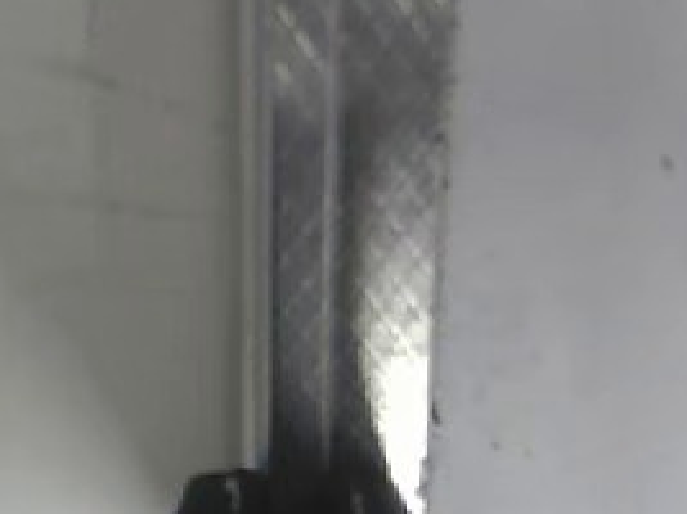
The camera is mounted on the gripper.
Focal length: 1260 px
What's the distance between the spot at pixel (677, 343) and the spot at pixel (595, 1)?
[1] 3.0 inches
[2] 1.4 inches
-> [2] 1.4 inches
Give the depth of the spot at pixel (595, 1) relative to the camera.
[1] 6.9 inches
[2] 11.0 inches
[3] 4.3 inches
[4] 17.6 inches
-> [3] 4.3 inches
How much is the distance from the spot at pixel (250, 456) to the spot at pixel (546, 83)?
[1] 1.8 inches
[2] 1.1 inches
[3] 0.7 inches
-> [1] 1.8 inches
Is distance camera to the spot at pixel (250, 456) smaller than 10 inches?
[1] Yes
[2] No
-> [1] Yes
